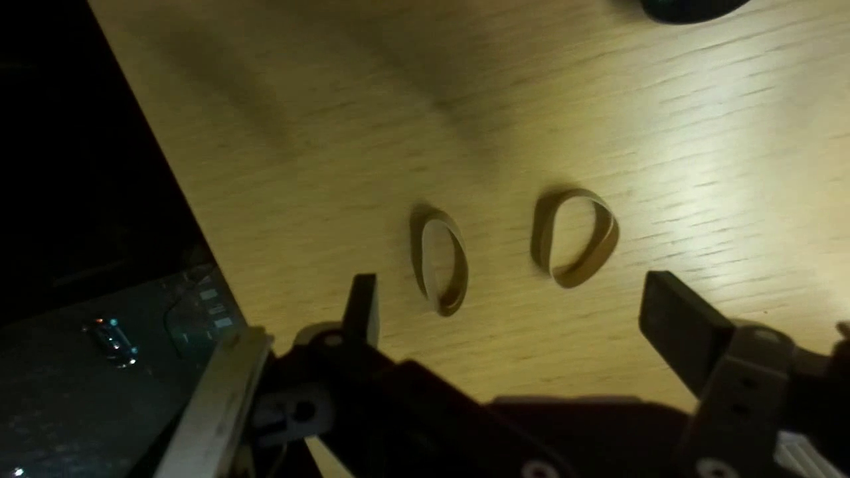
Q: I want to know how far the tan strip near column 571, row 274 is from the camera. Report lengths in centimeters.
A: 25.4 centimeters
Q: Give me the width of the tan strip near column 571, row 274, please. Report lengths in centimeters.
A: 4.5 centimeters
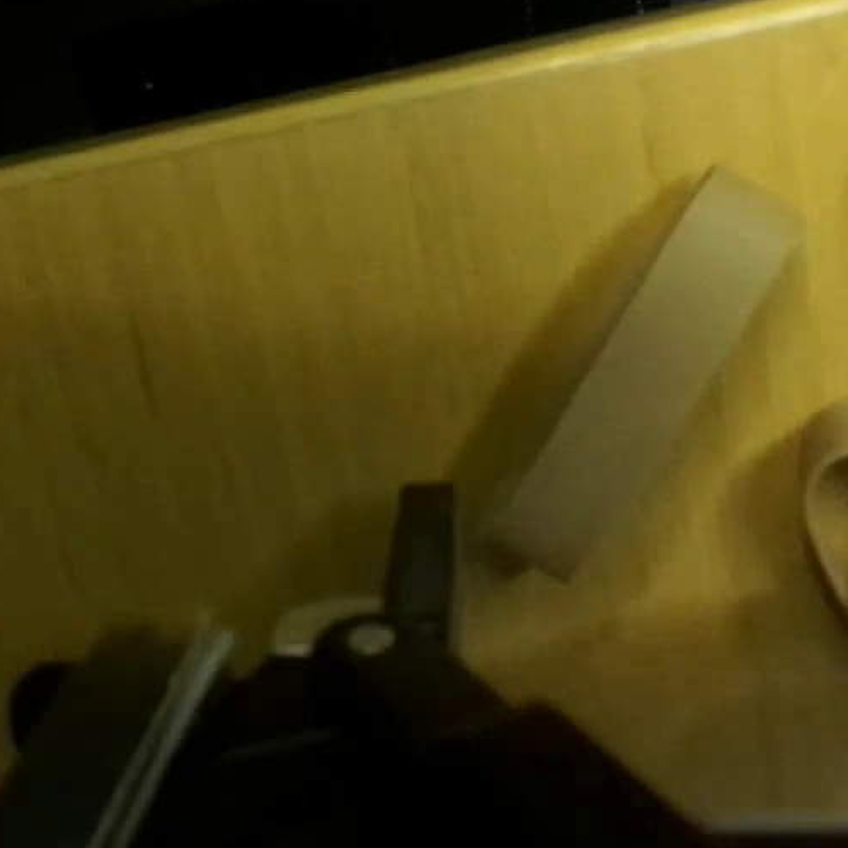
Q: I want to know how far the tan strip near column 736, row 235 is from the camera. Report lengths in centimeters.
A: 15.1 centimeters
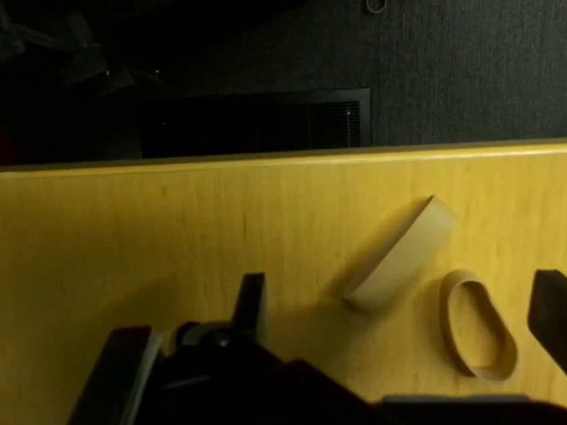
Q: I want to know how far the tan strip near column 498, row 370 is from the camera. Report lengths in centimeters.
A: 22.3 centimeters
